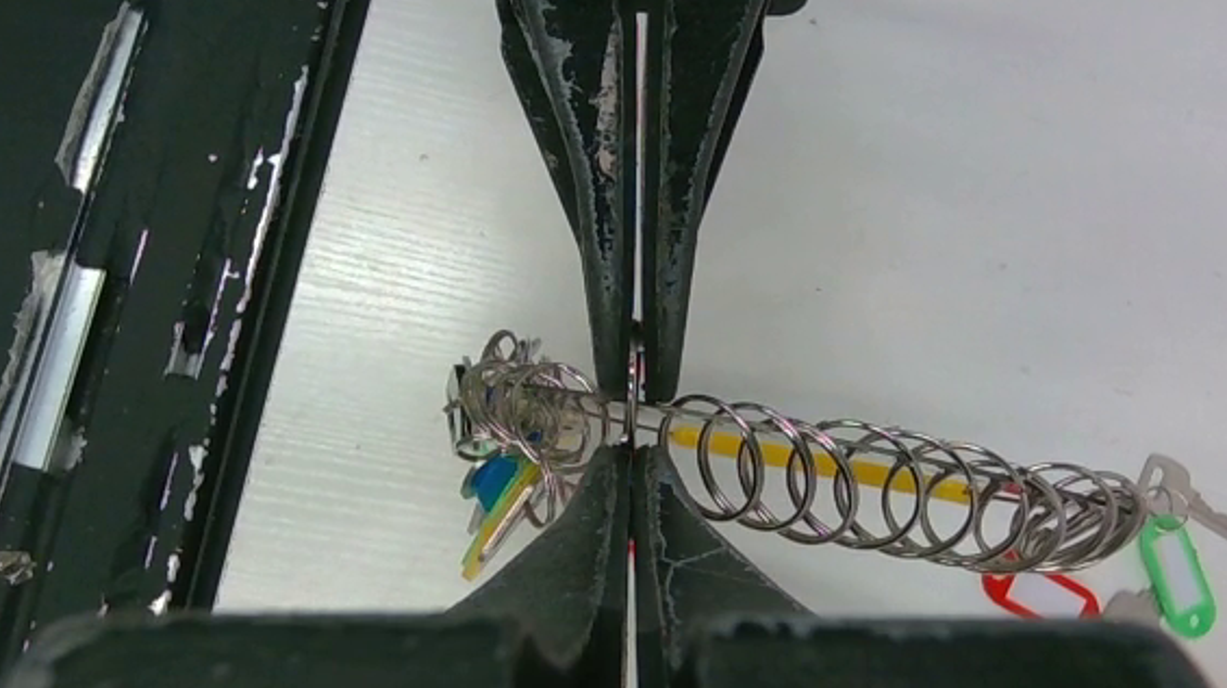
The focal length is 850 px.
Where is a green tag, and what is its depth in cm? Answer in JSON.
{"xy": [1169, 552], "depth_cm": 32.9}
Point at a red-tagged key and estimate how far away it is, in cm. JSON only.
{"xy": [1032, 595], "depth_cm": 31.8}
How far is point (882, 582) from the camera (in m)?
0.312
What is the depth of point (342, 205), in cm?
30.7
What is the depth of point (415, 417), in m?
0.297
